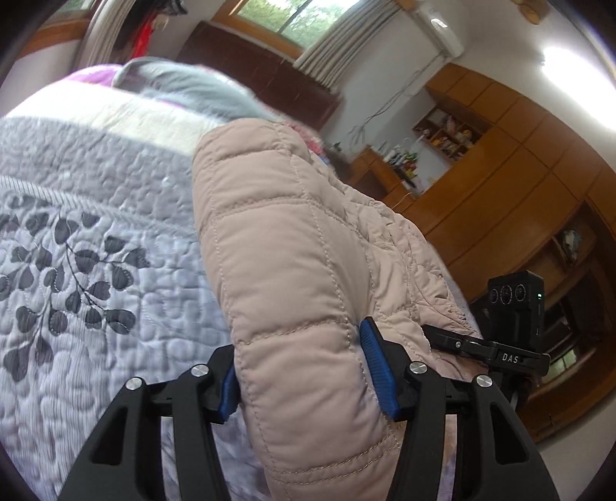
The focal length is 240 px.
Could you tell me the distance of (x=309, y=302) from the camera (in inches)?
3.77

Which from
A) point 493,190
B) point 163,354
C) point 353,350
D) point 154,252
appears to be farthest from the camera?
point 493,190

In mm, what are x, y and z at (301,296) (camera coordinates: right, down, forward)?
(-3, 14, 96)

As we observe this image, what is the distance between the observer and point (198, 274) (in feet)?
0.60

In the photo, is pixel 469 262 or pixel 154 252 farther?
pixel 469 262

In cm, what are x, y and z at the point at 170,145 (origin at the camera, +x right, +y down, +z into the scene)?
(-19.0, -16.0, 25.7)

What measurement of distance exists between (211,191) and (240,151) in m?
0.03

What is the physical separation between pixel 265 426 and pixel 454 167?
90.17 inches

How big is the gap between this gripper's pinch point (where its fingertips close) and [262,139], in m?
0.12

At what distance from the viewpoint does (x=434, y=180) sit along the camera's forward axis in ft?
7.91

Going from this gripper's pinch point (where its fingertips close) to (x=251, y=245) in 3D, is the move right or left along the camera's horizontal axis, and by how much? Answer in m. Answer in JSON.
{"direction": "left", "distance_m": 0.025}

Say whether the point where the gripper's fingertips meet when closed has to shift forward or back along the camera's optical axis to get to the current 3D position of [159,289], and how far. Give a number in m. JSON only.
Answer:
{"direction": "forward", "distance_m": 0.021}

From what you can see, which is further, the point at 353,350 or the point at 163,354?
the point at 163,354

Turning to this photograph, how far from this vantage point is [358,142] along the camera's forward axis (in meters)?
2.60

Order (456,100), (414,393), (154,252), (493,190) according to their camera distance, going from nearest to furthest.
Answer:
1. (414,393)
2. (154,252)
3. (493,190)
4. (456,100)

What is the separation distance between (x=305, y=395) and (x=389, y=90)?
9.911 ft

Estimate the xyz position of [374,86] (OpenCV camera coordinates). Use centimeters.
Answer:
(74.7, -197.1, 204.0)

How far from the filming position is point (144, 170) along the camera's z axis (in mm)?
201

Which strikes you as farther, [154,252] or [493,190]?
[493,190]

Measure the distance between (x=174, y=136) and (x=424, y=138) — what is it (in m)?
3.03

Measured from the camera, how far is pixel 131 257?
147mm

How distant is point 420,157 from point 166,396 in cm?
328.3

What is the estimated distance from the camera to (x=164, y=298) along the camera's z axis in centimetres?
15.1

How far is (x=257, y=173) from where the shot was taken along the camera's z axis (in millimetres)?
122

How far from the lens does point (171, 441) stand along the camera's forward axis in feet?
0.31

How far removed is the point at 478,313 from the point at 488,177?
117.3cm

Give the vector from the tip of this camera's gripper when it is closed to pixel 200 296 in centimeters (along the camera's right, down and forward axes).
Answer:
(-8.5, -0.7, 4.2)
